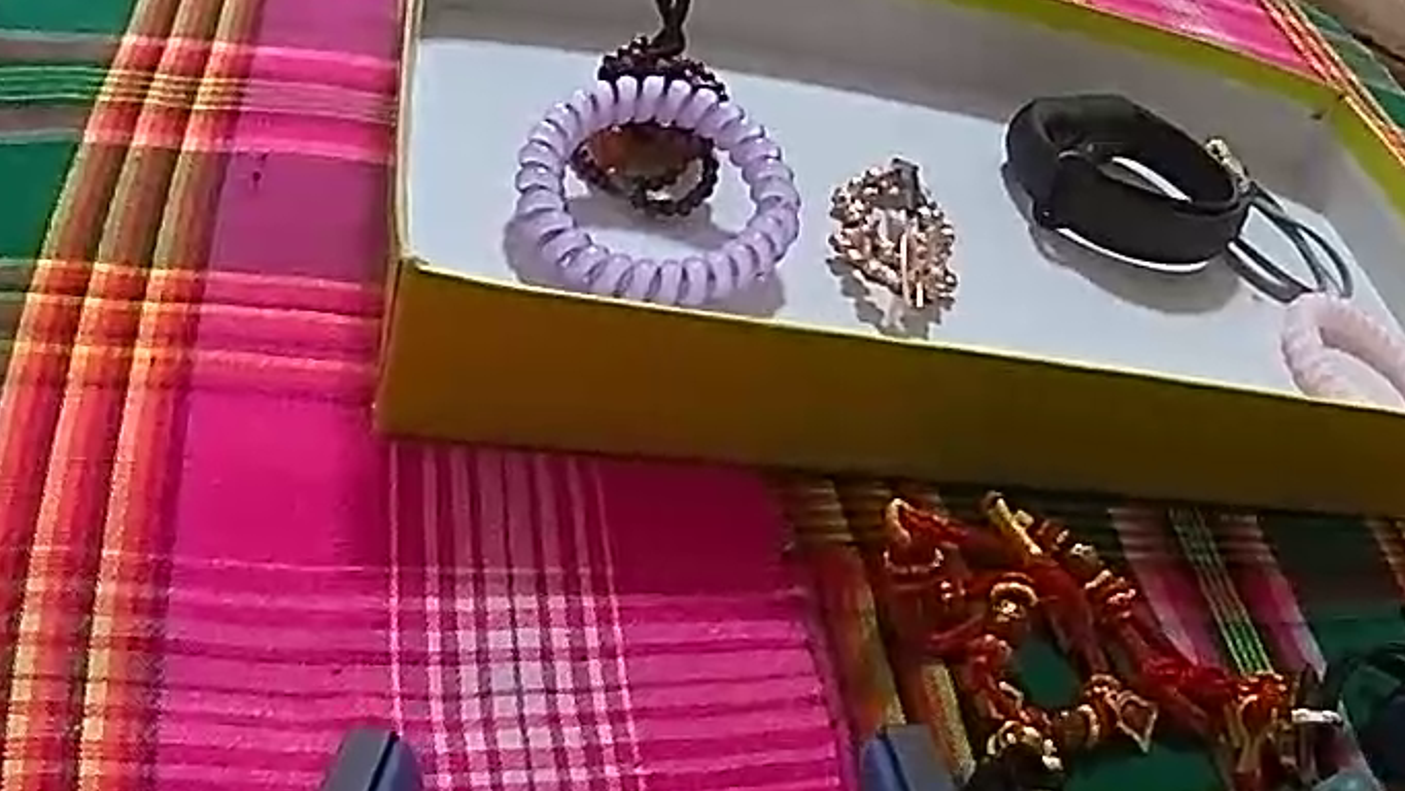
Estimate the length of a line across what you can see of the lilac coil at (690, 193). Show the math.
Physical size: about 5.5 cm
Edge pixels: (515, 176), (800, 205)
Size in the image = sqrt((800 - 515)^2 + (205 - 176)^2) = 286 px
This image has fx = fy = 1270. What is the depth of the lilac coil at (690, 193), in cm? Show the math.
Depth = focal length * physical size / size in the image = 1270 * 5.5 / 286 = 24.4 cm
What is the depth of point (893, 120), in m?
0.305
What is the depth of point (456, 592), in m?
0.181
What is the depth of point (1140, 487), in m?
0.228
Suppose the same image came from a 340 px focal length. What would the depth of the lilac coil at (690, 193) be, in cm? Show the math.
Depth = focal length * physical size / size in the image = 340 * 5.5 / 286 = 6.5 cm
